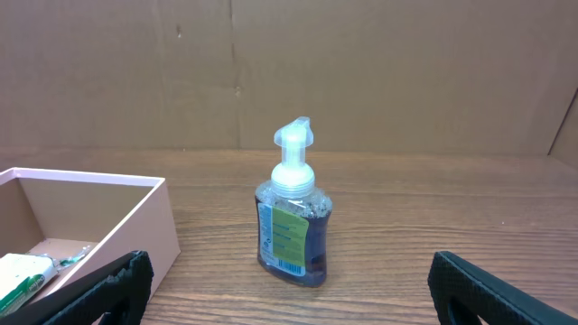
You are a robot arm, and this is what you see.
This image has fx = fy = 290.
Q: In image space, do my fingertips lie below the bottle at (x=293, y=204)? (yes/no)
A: yes
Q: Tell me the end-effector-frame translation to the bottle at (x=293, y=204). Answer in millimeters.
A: 6 millimeters to the right, 80 millimeters down, 163 millimeters forward
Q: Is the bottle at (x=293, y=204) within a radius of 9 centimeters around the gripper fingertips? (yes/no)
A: no
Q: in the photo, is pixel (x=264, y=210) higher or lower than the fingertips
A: higher
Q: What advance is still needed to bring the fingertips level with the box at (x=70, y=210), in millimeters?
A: 216 millimeters
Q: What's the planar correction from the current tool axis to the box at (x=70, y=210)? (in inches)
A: 10.2 inches to the left, 5.0 inches down
